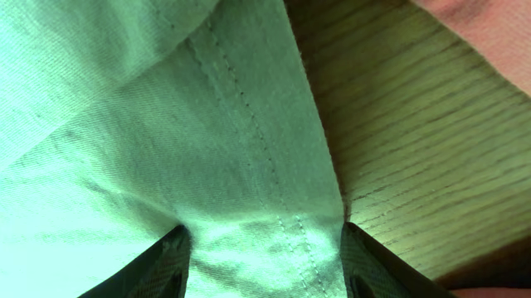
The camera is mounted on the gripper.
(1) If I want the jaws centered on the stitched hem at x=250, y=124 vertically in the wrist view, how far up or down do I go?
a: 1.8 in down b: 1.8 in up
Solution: b
